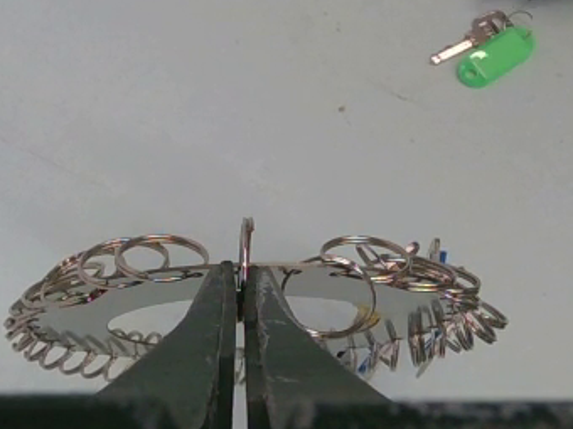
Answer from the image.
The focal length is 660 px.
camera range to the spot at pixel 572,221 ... 14.2 in
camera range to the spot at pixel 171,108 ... 16.6 in
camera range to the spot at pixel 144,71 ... 17.1 in
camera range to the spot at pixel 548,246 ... 14.1 in
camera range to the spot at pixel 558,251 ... 14.0 in
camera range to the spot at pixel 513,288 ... 13.9 in
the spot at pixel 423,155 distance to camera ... 15.1 in
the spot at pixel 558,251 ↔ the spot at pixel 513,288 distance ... 1.2 in
